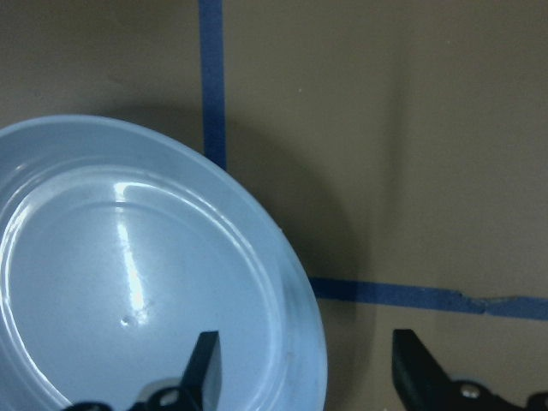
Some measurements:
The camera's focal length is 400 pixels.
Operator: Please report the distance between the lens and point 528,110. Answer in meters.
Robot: 0.14 meters
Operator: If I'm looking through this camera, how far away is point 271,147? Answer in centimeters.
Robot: 17 centimeters
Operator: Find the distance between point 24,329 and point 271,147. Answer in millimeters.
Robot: 163 millimeters
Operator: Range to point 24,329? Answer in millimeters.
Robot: 208 millimeters
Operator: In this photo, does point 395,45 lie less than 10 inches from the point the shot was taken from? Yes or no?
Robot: yes
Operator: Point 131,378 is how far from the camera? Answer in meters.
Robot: 0.20 meters
